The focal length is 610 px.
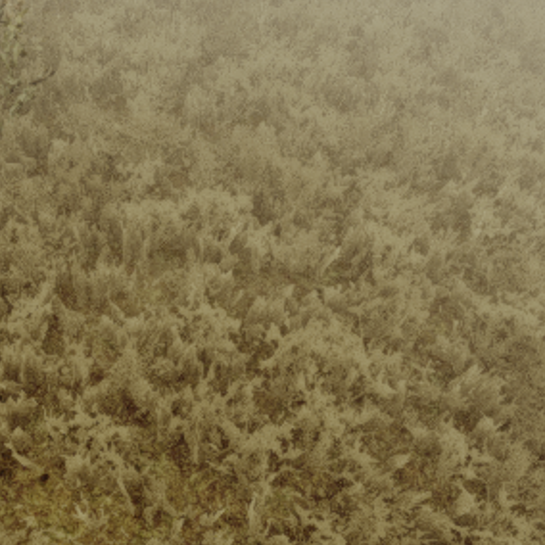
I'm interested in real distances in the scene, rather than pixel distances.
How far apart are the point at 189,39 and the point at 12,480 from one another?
17.2 ft

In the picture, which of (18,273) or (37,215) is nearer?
(18,273)

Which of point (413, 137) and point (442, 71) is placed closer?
point (413, 137)

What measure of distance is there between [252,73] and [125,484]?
4.68 m

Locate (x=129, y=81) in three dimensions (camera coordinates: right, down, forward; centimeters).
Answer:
(-144, -189, 603)

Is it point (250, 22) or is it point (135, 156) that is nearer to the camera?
point (135, 156)

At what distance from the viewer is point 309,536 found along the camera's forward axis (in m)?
3.88

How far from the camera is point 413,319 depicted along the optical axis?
4.96 m

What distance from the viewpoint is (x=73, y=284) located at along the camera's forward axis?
4.46 metres

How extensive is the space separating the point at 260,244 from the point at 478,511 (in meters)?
2.37

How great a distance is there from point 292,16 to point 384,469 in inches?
210

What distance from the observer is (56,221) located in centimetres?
484

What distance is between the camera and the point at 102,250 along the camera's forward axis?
463 cm

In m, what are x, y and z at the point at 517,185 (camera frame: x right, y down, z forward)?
(2.12, -0.76, 6.14)

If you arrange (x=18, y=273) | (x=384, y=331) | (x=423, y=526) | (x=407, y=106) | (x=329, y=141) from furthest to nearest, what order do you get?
(x=407, y=106) → (x=329, y=141) → (x=384, y=331) → (x=18, y=273) → (x=423, y=526)

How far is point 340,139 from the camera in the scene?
615 cm

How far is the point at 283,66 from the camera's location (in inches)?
266

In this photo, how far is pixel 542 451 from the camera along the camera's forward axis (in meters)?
4.55

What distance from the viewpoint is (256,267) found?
5114mm

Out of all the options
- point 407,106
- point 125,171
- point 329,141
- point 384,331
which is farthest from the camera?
point 407,106

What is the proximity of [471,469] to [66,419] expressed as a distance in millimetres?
2691

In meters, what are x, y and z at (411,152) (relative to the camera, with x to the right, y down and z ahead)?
(1.25, -1.12, 6.30)

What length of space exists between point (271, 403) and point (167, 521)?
1.15 metres
